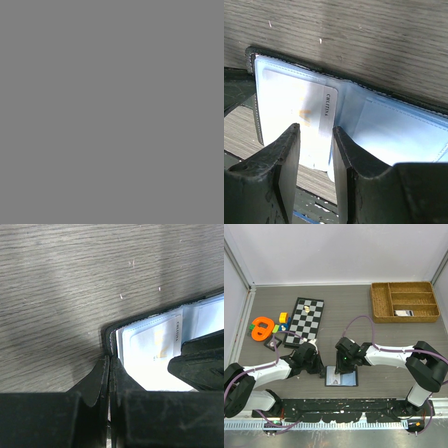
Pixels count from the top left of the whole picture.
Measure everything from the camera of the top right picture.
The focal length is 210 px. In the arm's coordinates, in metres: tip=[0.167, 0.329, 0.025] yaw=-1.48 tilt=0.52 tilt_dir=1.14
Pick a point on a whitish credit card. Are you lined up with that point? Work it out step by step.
Whitish credit card: at (296, 98)
Spot straight below the gripper: (320, 124)
Offset right in the image ≈ -0.017 m
Offset up in the image ≈ 0.018 m
Image right, in the arm's axes = (cos(yaw), sin(yaw)) = (cos(-1.48), sin(-1.48)) = (0.091, -0.996)
Image up, in the arm's axes = (-sin(yaw), cos(yaw)) = (0.996, 0.091)
Move = offset right × image right + offset up × image up = -0.017 × (0.091, -0.996) + 0.018 × (0.996, 0.091) = (0.016, 0.019) m
New position = tip + move = (0.167, 0.329) + (0.016, 0.019) = (0.183, 0.348) m
Distance to move = √(0.016² + 0.019²) = 0.025 m
Lined up (within 0.02 m)? 0.025 ≥ 0.02, so no
